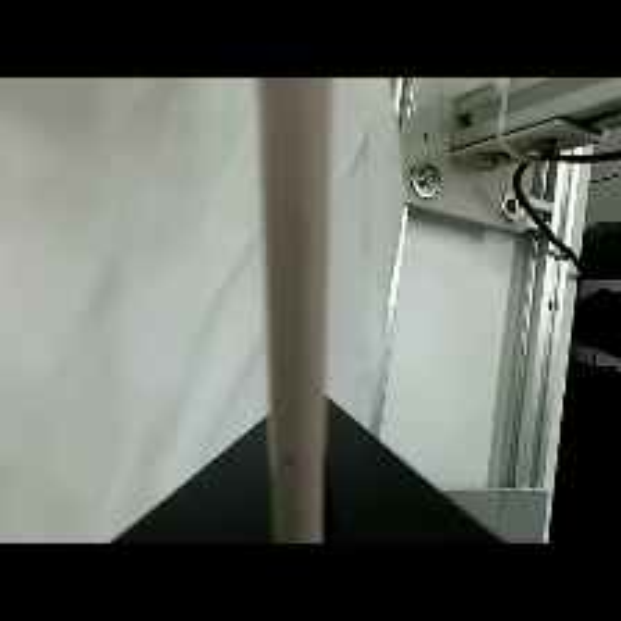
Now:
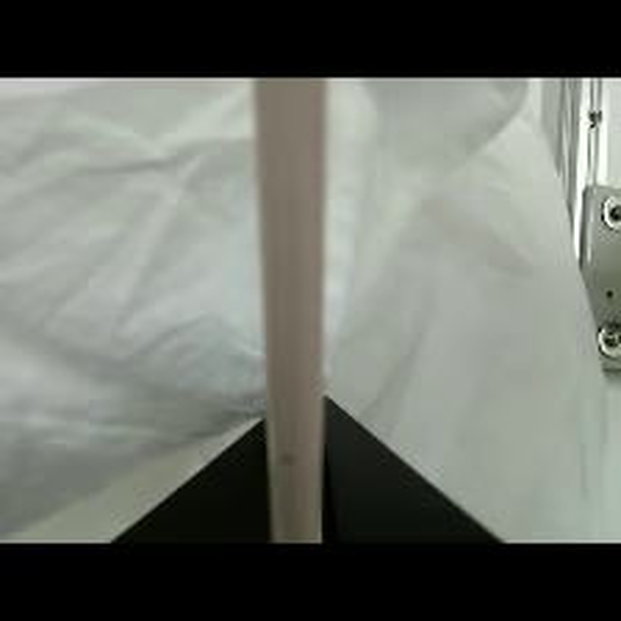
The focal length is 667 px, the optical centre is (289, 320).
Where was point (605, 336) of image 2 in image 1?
[419, 177]
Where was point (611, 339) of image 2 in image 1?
[423, 181]
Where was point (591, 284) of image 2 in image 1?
[410, 124]
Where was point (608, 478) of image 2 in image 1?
[411, 317]
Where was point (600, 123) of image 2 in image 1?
out of view
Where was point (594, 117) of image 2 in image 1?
out of view
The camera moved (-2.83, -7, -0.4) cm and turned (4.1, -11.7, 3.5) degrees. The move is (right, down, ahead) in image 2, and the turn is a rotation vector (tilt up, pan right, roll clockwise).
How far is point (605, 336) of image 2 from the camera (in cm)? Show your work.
Same point in image 1: (419, 177)
Lens distortion: small
Without the rotation = (419, 177) rotated by (-4.1, 11.7, -3.5) degrees = (557, 207)
Shift in y = 207 - 336 = -129 px
Pixels from centre = 207 - 320 = -113 px
Depth = (focal length * move down - pixels from centre * move ahead) / shift = (667 * (-7) - (-113) * (-0.4)) / (-129) = (-4669 - 45.2) / (-129) = -4714.2 / (-129) = 36.5 cm
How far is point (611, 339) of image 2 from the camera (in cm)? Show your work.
Same point in image 1: (423, 181)
Lens distortion: small
Without the rotation = (423, 181) rotated by (-4.1, 11.7, -3.5) degrees = (562, 211)
Shift in y = 211 - 339 = -128 px
Pixels from centre = 211 - 320 = -109 px
Depth = (focal length * move down - pixels from centre * move ahead) / shift = (667 * (-7) - (-109) * (-0.4)) / (-128) = (-4669 - 43.6) / (-128) = -4712.6 / (-128) = 36.8 cm
